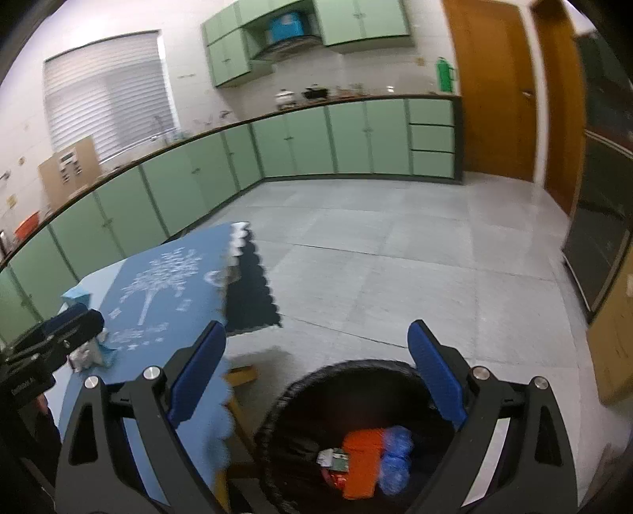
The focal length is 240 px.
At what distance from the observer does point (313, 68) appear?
6.849 ft

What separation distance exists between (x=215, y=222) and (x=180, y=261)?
169.8 centimetres

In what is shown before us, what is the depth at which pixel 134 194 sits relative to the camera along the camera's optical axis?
1.408 metres

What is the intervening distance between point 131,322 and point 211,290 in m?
0.164

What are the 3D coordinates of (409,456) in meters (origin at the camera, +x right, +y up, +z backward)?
(0.203, -0.436, -0.371)

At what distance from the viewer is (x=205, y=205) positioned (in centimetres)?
204.0

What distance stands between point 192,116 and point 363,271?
2578 mm

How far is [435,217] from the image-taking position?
4.511 ft

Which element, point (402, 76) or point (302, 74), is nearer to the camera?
point (402, 76)

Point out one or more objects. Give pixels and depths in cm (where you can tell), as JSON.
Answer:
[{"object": "crumpled blue wrapper", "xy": [395, 458]}, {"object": "black bin", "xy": [285, 399], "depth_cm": 38.4}, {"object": "orange pack", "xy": [362, 462], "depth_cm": 38.2}]

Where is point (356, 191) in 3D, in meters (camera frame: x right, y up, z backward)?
(0.317, 0.553, -1.929)

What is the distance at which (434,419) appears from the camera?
1.038ft

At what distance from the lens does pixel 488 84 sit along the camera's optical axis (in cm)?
140.2

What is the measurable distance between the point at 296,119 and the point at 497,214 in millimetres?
1943

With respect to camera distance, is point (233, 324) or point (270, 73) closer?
point (233, 324)

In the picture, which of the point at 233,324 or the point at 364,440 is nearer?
the point at 364,440

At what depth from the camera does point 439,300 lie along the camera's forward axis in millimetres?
867

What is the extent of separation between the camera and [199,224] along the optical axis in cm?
203.6
